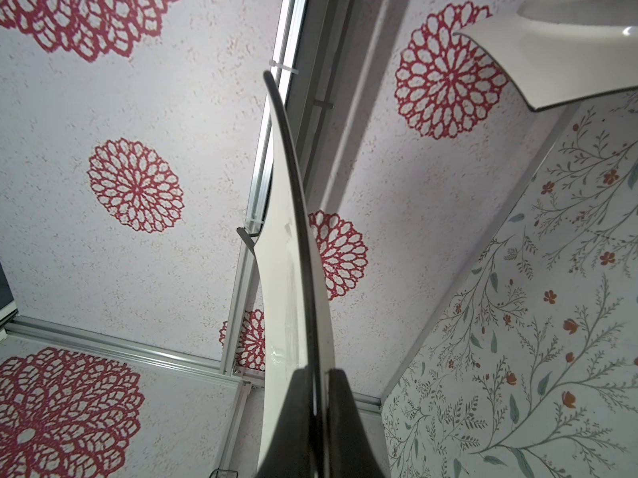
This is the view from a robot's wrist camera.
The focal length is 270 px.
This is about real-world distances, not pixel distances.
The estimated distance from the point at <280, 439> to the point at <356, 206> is 18.1 in.
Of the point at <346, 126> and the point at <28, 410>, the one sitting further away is the point at <28, 410>.
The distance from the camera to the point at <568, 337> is 12.3 in.
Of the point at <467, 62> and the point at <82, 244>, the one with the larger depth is the point at <82, 244>.
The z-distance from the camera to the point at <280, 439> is 2.5 in.
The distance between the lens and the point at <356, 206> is 19.9 in.
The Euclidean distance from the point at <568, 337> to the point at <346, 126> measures 15.5 in.
